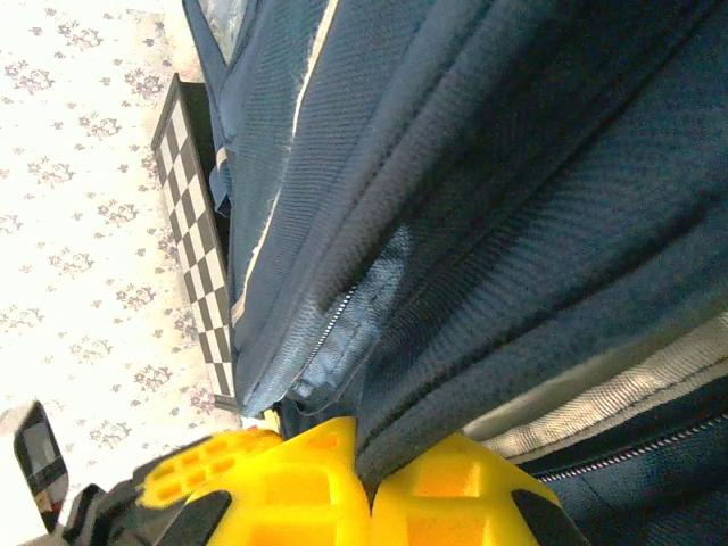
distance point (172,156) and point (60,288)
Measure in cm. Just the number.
23.0
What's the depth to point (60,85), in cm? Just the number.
56.3
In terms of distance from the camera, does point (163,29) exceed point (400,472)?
yes
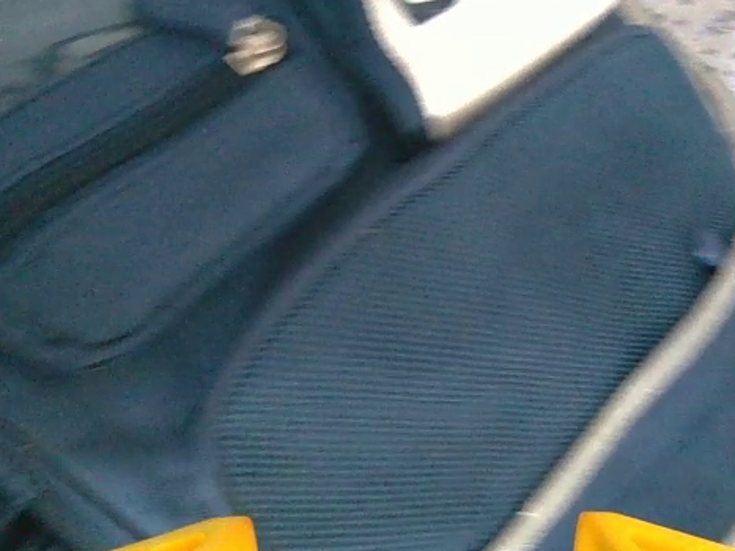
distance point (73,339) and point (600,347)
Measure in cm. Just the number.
15.6
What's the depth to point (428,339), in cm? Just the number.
17.3
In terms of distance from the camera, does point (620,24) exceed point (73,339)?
yes
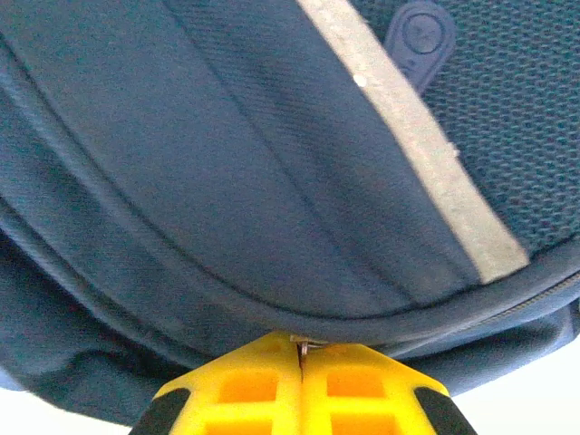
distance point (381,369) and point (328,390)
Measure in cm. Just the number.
1.1
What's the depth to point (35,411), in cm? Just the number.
17.4
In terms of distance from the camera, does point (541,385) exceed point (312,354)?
yes
